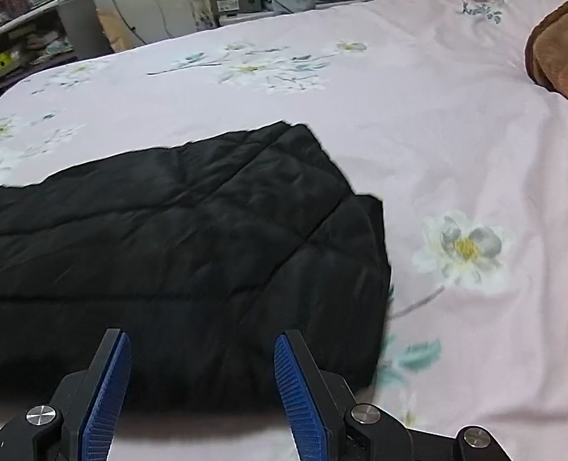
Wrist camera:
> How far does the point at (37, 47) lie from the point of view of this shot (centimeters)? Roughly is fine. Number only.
143
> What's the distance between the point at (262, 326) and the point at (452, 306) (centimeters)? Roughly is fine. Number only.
18
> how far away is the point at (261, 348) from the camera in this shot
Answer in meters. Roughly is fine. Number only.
0.24
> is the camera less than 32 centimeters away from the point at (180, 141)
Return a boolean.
False
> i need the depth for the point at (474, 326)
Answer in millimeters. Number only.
301
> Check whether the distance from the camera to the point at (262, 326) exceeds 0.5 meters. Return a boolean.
False
